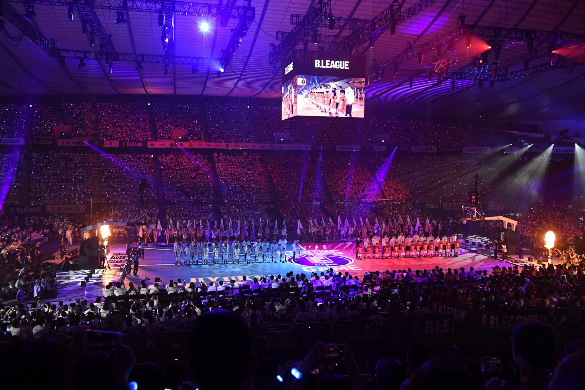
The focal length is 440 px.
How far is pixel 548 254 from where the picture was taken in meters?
28.7

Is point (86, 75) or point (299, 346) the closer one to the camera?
point (299, 346)

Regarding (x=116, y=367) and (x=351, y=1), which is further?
(x=351, y=1)

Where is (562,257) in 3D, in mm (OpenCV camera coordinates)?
(16644, 3826, 27172)

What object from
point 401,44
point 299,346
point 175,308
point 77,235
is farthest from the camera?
point 77,235

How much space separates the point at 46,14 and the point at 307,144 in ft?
87.4

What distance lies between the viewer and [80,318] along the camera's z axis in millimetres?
12617

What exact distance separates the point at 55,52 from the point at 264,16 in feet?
41.5

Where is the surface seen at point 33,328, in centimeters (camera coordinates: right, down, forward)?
(-675, 349, 1152)

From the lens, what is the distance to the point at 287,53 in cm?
2622

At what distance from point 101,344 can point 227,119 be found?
44942mm

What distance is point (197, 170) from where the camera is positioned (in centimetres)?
4222

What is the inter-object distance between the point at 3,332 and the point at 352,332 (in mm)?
9110

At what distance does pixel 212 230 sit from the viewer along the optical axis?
3184cm

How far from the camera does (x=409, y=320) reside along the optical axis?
11953 mm

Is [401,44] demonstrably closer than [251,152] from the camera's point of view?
Yes

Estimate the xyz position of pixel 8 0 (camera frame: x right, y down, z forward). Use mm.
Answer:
(-11246, -7690, 17484)

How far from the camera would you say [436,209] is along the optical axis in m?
40.8

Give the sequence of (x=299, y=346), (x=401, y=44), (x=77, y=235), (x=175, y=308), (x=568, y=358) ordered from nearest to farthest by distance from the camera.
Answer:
(x=568, y=358) → (x=299, y=346) → (x=175, y=308) → (x=401, y=44) → (x=77, y=235)

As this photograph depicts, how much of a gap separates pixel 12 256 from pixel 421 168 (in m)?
38.2

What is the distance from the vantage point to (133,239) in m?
33.2

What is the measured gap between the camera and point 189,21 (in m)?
23.5

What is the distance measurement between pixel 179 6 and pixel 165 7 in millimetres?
1212
